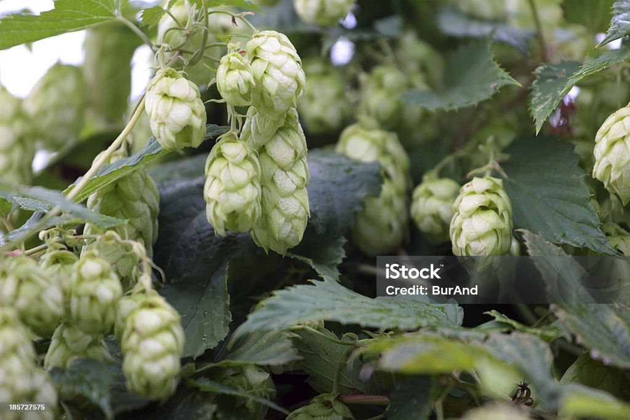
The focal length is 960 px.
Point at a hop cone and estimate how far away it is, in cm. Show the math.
Position in the image: (283, 189)
Endpoints: (279, 253), (292, 109)
Size in the image = √((292 − 279)² + (253 − 109)²) = 145 px
True size ≈ 4.5 cm
Distance from the camera = focal length × true size / size in the image = 960 × 4.5 / 145 = 29.8 cm
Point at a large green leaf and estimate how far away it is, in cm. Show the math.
Position in the image: (346, 309)
Endpoints: (251, 313), (461, 311)
Size in the image = √((461 − 251)² + (313 − 311)²) = 210 px
True size ≈ 6.2 cm
Distance from the camera = focal length × true size / size in the image = 960 × 6.2 / 210 = 28.3 cm
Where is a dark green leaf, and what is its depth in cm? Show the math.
Position in the image: (551, 194)
Endpoints: (516, 141), (603, 253)
Size in the image = √((603 − 516)² + (253 − 141)²) = 142 px
True size ≈ 5.2 cm
Distance from the camera = focal length × true size / size in the image = 960 × 5.2 / 142 = 35.2 cm
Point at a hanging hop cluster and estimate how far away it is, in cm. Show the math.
Position in the image: (393, 189)
Endpoints: (371, 120), (388, 252)
Size in the image = √((388 − 371)² + (252 − 120)²) = 133 px
True size ≈ 5.4 cm
Distance from the camera = focal length × true size / size in the image = 960 × 5.4 / 133 = 39.0 cm
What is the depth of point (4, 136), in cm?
40.8
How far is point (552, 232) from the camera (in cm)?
33.9
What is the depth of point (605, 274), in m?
0.328
